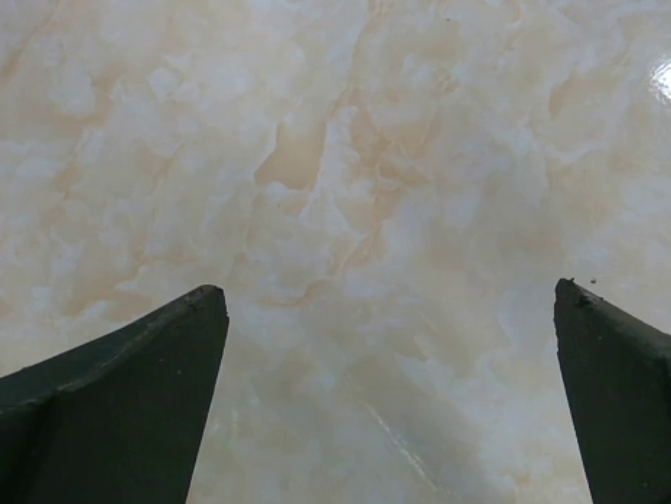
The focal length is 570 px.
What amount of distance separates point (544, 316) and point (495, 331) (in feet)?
0.071

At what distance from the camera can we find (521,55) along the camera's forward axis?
23.6 centimetres

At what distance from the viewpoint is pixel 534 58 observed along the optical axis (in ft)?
0.768

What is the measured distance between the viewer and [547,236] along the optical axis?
0.233m

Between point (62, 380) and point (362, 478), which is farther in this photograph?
point (362, 478)

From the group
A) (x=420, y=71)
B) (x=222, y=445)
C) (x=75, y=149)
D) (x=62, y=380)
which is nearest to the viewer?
(x=62, y=380)

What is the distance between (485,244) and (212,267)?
129 mm

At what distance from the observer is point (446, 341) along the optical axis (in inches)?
9.68

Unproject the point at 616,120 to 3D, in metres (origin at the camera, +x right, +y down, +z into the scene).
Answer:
(0.118, -0.055, 0.225)

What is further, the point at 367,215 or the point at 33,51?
the point at 33,51

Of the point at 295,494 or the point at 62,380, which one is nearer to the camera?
the point at 62,380

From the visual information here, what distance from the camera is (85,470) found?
88mm

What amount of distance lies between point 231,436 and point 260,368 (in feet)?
0.117

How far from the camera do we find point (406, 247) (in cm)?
25.1

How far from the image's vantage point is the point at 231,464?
0.901 feet

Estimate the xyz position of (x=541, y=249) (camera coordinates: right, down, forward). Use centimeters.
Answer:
(8.8, -0.1, 23.4)

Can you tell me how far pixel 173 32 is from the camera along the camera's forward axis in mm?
282

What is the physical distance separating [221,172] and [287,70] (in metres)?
0.058

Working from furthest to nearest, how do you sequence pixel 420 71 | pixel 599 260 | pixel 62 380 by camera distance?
pixel 420 71 > pixel 599 260 > pixel 62 380

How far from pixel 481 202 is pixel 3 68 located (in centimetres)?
26.2

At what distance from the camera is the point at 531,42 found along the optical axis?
0.234 meters

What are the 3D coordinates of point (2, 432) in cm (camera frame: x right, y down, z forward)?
(-3.9, 2.1, 7.0)

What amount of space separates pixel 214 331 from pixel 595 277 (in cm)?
16.2
